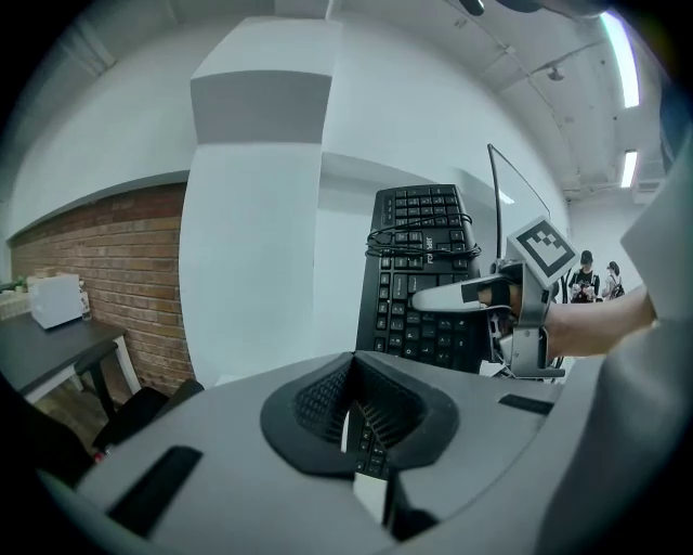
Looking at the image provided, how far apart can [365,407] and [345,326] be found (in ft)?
2.095

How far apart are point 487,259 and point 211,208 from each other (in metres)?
1.450

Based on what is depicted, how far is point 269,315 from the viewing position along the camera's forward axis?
435 mm

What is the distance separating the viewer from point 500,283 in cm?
13.3

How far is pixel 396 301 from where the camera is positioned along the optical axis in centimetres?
20.6

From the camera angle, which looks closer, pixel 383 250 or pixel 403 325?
pixel 403 325

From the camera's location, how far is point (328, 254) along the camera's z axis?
65.7 cm

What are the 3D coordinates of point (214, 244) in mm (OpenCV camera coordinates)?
(-374, -83, 379)

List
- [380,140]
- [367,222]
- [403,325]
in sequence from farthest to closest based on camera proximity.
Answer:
[367,222]
[380,140]
[403,325]

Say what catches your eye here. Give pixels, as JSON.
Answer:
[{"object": "cable", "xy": [435, 250]}]

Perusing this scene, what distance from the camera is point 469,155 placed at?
2.045 ft

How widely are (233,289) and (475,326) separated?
21.01 inches

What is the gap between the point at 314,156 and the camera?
42.7 cm

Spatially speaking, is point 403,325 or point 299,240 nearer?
point 403,325

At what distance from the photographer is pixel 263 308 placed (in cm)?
42.9

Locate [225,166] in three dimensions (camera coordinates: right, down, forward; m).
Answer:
(-0.362, -0.318, 0.361)

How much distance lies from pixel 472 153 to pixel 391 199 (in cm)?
87.8

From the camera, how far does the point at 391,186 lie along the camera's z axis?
0.682 meters
